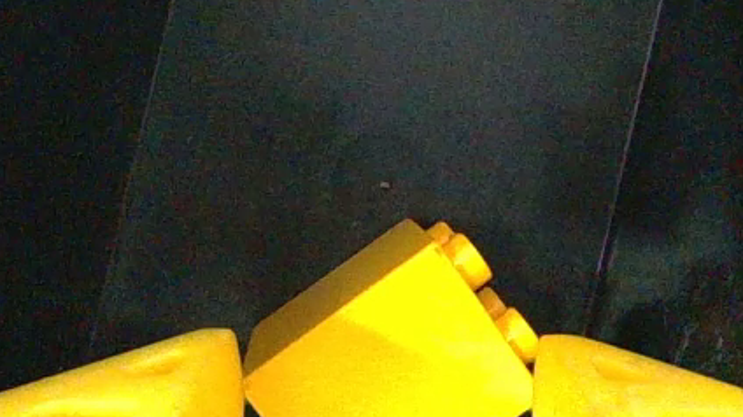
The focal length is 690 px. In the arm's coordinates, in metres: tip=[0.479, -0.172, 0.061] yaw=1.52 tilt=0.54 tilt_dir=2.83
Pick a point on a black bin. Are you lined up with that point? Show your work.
Black bin: pixel (403, 37)
Where the gripper would land: (381, 352)
Gap right in the picture ≈ 0.008 m
Gap up in the picture ≈ 0.054 m
Picture right, in the arm's axes = (cos(yaw), sin(yaw)) = (cos(1.52), sin(1.52)) = (0.051, 0.999)
Picture up, in the arm's axes = (-sin(yaw), cos(yaw)) = (-0.999, 0.051)
Move = gap right × picture right + gap up × picture up = 0.008 × (0.051, 0.999) + 0.054 × (-0.999, 0.051) = (-0.054, 0.011) m
New position = tip + move = (0.479, -0.172) + (-0.054, 0.011) = (0.425, -0.161) m
Length of the move = √((-0.054)² + 0.011²) = 0.055 m
Lined up (within 0.02 m)? 0.055 ≥ 0.02, so no
